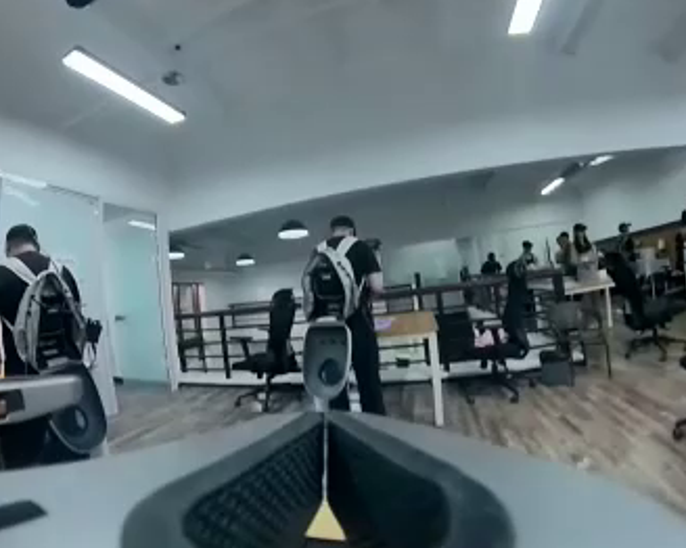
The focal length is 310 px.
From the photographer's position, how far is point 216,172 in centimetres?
369.5

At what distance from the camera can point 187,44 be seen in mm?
2442

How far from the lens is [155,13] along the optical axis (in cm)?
197.9

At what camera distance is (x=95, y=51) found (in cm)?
209.1

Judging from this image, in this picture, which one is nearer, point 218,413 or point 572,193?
point 218,413

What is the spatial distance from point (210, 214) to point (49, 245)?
1858 millimetres

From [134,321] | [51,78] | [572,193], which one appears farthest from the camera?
[572,193]

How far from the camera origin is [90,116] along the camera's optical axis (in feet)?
8.78

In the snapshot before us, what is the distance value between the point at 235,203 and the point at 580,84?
4.21 metres

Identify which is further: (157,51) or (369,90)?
(369,90)

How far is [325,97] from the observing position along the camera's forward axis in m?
3.38

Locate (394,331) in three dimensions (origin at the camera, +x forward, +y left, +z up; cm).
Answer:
(227.2, -37.2, -41.8)

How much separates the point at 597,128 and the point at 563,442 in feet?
10.10

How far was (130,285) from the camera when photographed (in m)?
3.50

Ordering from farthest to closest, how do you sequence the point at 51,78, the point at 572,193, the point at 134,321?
1. the point at 572,193
2. the point at 134,321
3. the point at 51,78

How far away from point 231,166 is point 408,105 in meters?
2.23

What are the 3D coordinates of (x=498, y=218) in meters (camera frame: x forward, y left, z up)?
(4.643, -2.438, 0.845)

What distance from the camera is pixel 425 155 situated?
3106 mm

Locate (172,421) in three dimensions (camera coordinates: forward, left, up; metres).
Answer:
(2.526, 1.534, -1.366)

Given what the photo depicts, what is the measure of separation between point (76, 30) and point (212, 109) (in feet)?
6.06

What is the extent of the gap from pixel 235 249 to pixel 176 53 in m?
3.01

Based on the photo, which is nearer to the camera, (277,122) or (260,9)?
(260,9)

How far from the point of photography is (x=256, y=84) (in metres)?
3.25
